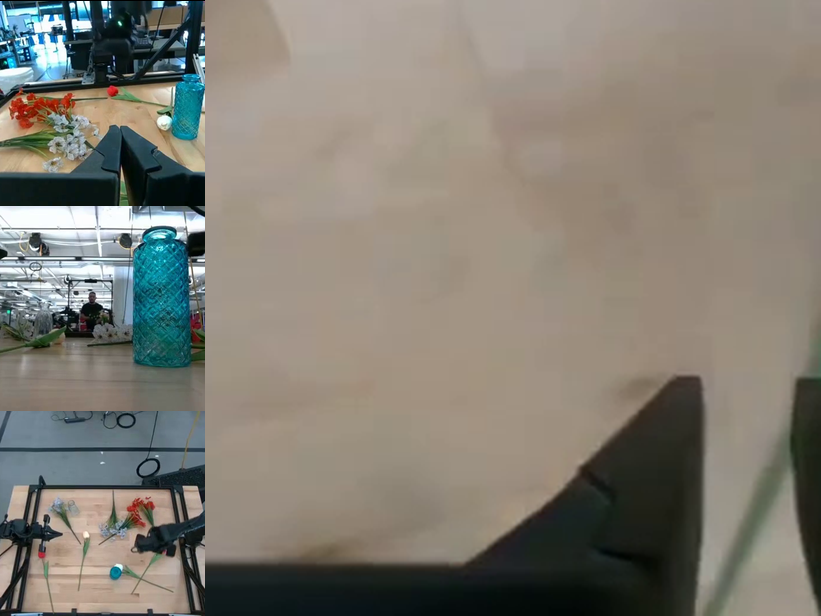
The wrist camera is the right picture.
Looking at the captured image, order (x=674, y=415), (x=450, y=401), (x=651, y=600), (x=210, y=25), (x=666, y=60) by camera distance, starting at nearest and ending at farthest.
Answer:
(x=651, y=600)
(x=674, y=415)
(x=666, y=60)
(x=210, y=25)
(x=450, y=401)

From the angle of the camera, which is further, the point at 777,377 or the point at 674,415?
the point at 777,377

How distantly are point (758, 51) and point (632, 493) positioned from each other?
0.150 m

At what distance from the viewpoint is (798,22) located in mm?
179

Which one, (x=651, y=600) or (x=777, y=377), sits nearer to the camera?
(x=651, y=600)

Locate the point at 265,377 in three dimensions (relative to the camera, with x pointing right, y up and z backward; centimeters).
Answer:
(-7.0, -2.0, -24.5)

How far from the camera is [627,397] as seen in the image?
0.735ft

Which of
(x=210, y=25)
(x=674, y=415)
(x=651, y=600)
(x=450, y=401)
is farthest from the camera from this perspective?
(x=450, y=401)

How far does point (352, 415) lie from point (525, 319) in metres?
0.062

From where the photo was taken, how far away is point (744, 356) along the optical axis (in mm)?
212

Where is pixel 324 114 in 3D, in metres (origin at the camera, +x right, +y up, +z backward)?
(-0.048, 0.051, -0.214)

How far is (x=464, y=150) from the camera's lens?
0.685ft

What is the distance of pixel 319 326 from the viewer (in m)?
0.236

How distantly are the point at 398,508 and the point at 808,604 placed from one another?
0.134 m

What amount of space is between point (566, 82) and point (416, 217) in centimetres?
5.6

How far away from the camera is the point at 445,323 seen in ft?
0.746

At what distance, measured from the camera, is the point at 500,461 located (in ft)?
0.786

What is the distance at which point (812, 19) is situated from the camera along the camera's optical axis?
0.178 meters

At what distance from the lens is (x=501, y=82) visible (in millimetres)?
200

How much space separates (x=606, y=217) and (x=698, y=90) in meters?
0.042

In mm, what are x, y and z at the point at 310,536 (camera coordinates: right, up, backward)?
(-61, -72, -262)

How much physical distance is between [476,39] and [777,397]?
129 mm

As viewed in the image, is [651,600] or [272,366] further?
[272,366]
